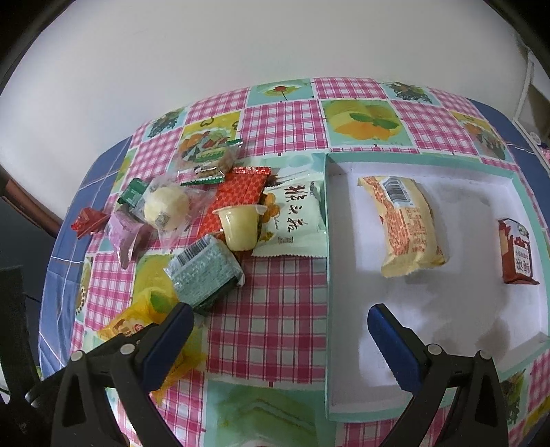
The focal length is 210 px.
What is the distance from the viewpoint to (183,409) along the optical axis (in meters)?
0.140

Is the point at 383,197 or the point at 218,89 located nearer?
the point at 383,197

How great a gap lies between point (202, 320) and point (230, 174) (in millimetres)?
167

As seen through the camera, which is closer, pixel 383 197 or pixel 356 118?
pixel 383 197

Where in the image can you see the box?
(523,192)

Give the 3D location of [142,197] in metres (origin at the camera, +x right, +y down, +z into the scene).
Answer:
(-0.169, -0.055, 0.219)

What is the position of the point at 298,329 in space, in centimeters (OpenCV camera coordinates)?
(1.7, 7.2, 16.4)

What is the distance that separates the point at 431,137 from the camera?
0.216 m

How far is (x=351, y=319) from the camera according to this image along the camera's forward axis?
156mm

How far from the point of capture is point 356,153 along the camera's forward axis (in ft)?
0.627

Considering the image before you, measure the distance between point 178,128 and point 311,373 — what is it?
433 mm

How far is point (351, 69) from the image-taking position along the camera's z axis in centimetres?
28.9

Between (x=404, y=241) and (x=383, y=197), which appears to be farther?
(x=383, y=197)

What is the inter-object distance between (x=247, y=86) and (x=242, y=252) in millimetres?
351

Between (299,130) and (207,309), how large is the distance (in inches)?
9.79

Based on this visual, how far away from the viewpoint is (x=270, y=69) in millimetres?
306

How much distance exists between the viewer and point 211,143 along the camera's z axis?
11.45 inches

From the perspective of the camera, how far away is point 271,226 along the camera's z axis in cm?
18.9
